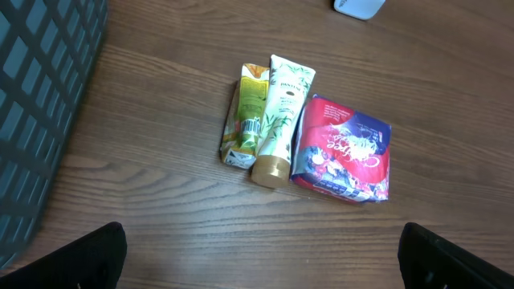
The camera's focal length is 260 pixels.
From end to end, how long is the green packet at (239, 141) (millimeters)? 139 mm
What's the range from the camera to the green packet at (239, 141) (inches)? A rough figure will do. 12 in
